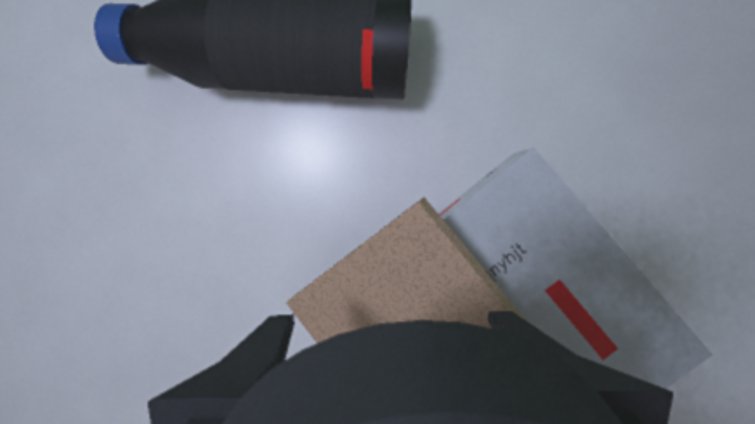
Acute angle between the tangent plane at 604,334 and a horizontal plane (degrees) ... 0
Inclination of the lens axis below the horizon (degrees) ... 85
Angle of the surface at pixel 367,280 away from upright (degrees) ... 58
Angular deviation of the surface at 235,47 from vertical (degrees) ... 63
